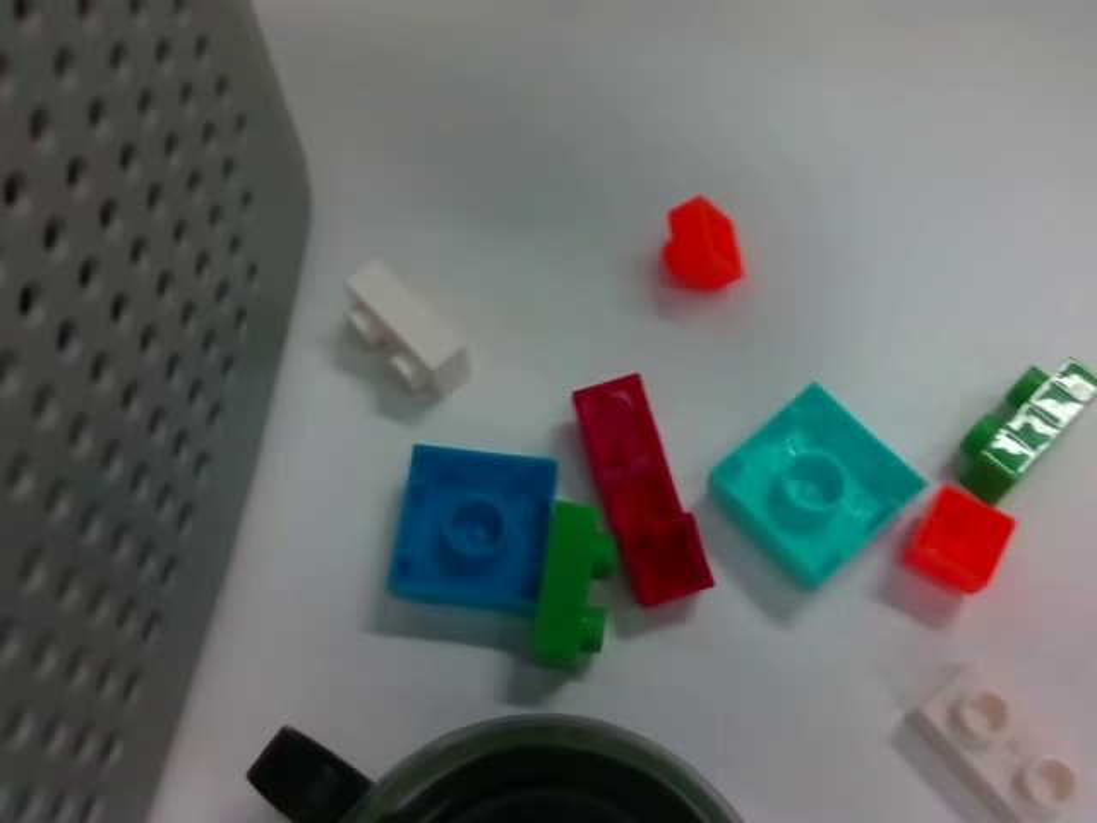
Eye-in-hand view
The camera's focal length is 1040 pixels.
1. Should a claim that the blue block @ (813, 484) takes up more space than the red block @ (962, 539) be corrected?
No.
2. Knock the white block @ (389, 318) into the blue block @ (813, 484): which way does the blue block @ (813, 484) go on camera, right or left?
Right.
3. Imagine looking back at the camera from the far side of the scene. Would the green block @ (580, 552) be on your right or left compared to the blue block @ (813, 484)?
Right.
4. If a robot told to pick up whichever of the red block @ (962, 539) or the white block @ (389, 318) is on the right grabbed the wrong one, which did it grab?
The white block.
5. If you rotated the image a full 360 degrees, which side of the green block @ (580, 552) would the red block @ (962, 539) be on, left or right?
Right.
